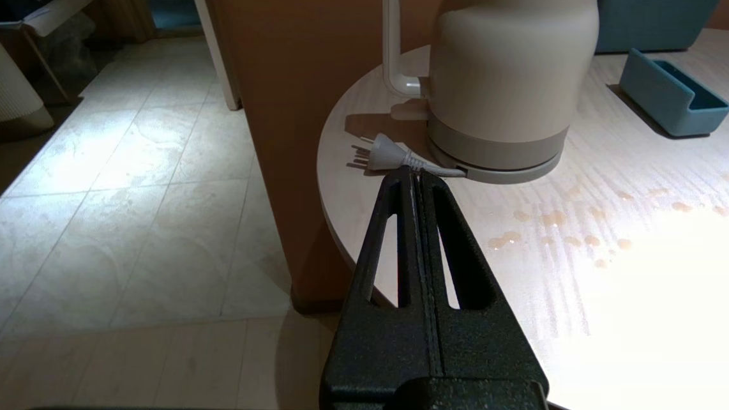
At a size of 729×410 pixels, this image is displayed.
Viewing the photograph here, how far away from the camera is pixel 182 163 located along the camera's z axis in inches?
66.89

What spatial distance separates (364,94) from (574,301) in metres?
0.355

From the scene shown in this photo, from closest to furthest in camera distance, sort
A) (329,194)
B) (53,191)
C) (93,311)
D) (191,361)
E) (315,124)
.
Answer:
(329,194), (315,124), (191,361), (93,311), (53,191)

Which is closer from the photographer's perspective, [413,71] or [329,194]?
[329,194]

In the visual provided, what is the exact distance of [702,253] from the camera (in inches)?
13.02

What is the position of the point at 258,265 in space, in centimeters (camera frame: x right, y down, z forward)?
(-32.8, 19.0, 130.7)

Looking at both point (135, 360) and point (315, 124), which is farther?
point (135, 360)

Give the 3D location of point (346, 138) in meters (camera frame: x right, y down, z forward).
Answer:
(-0.020, -0.077, 0.478)

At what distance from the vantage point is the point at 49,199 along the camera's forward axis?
1.617m

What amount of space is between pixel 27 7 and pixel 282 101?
185.5cm

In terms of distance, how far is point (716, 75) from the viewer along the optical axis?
53.8 cm

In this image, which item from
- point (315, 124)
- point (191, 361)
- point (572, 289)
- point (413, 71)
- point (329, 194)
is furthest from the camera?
point (191, 361)

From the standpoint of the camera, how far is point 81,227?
4.903ft

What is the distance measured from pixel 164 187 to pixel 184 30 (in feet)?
5.268

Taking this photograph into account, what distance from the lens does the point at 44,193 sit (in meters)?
1.645

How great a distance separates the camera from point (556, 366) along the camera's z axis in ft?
0.901

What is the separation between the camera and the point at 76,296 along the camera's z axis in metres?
1.291

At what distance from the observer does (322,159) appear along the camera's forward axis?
0.452m

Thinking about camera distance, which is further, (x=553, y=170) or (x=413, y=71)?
(x=413, y=71)

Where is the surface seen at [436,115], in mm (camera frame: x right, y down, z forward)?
(71, -87, 404)

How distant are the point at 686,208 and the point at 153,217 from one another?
1.534 metres

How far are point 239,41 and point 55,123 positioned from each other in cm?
184.3

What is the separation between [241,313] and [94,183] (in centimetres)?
93.8
